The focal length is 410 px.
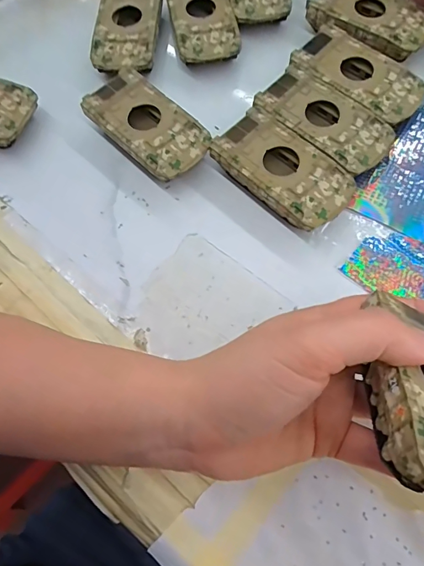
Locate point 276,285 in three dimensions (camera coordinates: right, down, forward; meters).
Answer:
(0.043, 0.002, 0.273)

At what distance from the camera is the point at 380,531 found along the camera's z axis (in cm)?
21.9

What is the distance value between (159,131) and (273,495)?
0.803 feet

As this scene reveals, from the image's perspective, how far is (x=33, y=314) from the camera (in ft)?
0.858

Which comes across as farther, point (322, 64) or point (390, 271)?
point (322, 64)

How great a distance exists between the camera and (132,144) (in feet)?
0.953

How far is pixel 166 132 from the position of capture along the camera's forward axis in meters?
0.293

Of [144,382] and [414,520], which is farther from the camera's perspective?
[414,520]

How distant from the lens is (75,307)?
27.0cm

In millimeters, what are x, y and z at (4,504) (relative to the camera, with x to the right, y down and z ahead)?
(-381, 407, 758)

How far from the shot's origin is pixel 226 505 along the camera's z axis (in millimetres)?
224

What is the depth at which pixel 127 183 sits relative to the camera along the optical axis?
0.308 meters

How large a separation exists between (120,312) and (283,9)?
0.282 metres

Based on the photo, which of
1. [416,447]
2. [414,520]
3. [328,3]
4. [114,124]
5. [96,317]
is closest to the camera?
[416,447]

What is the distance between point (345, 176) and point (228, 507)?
21.5 cm

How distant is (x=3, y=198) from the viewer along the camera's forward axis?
305 millimetres

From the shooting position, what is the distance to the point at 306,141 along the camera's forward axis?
0.286 m

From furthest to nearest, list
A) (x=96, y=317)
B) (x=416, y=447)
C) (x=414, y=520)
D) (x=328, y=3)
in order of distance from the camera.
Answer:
(x=328, y=3) → (x=96, y=317) → (x=414, y=520) → (x=416, y=447)

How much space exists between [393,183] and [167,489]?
250mm

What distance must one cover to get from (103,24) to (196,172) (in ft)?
0.508

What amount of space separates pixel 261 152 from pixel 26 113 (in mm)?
180

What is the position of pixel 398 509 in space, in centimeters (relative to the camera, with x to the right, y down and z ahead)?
(10.1, 12.2, 22.3)

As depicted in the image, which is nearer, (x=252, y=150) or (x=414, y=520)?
(x=414, y=520)
